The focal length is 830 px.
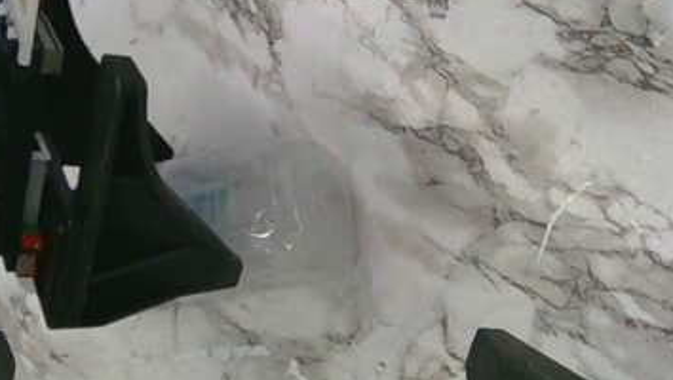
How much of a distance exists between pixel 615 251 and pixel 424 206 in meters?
0.085

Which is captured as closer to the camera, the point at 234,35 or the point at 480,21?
the point at 480,21

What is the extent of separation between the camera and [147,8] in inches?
19.00

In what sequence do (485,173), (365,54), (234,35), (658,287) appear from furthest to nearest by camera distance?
1. (234,35)
2. (365,54)
3. (485,173)
4. (658,287)

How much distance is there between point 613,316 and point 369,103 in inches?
5.88

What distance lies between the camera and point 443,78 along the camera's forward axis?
392 millimetres

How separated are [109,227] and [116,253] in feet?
0.043

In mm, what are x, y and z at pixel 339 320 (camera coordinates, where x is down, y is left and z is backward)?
(62, 0, -390)

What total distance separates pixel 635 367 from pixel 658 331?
0.055 feet

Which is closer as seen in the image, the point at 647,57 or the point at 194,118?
the point at 647,57

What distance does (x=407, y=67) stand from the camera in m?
0.401

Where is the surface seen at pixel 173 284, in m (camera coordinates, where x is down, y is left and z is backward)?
(0.037, 0.065, -0.320)

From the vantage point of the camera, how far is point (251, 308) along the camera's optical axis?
1.348ft

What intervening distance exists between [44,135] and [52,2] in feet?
0.160

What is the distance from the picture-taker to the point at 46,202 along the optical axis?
0.952ft

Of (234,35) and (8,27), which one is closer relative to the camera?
(8,27)

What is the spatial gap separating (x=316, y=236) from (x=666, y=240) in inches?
6.13

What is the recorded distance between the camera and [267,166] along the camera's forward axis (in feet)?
1.392

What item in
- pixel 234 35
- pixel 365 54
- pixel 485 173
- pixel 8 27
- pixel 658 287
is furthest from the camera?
pixel 234 35

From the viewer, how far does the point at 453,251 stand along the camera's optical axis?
1.223ft

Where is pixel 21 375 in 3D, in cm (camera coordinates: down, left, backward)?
(11.0, 18.7, -46.9)

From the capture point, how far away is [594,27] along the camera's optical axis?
36.7 centimetres

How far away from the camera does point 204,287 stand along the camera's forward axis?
33.1 cm
